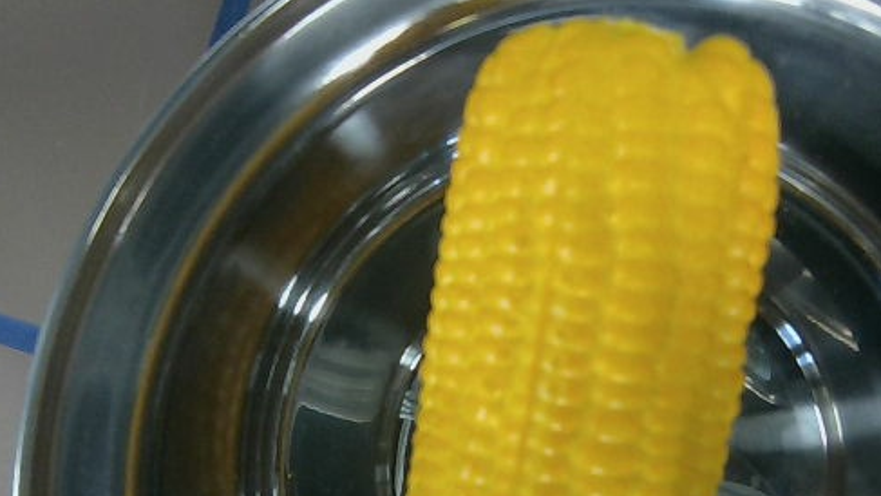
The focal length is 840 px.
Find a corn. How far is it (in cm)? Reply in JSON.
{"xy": [608, 225], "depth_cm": 10.8}
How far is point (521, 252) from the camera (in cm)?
11.2
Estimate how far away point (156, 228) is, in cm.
17.1
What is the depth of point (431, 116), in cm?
19.9
